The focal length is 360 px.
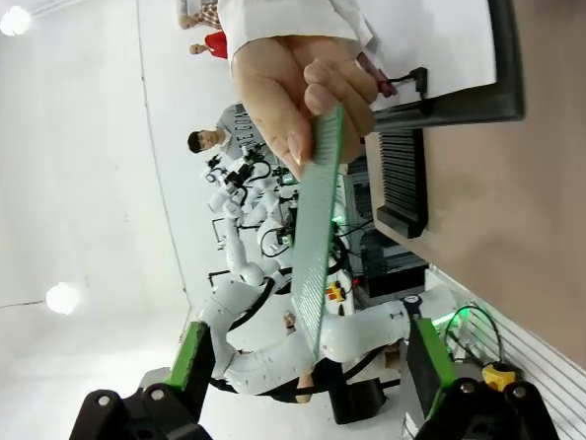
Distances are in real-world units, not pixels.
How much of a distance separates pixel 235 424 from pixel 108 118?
4.07 meters

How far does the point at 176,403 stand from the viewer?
0.09 metres

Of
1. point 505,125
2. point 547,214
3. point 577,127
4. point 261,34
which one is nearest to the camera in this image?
point 261,34

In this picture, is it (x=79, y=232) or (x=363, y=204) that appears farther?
(x=79, y=232)

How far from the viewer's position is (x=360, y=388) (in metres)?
2.88

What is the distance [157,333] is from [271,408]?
2361 mm

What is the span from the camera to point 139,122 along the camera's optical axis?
4379mm

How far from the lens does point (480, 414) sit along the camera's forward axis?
0.258 ft

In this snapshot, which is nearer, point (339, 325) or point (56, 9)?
point (339, 325)

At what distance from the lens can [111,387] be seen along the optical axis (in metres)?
3.60

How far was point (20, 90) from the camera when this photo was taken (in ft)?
12.42

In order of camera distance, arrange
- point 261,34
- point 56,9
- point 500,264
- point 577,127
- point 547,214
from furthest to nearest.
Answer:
point 56,9, point 500,264, point 547,214, point 577,127, point 261,34

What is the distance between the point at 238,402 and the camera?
10.629 ft

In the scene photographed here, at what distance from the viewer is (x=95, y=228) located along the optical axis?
459.3cm

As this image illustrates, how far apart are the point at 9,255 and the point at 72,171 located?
5.979 feet

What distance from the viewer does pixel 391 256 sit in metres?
2.10

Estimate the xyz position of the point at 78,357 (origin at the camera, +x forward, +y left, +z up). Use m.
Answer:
(4.070, 3.010, -1.905)

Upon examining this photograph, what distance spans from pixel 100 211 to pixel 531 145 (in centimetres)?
517.6

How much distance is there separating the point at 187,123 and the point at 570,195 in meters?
4.76

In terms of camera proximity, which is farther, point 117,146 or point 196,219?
point 196,219

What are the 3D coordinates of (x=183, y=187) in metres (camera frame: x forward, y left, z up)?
(4.783, 1.534, 0.450)

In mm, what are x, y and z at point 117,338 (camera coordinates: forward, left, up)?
(4554, 2564, -1722)

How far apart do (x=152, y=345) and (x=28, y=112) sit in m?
3.79
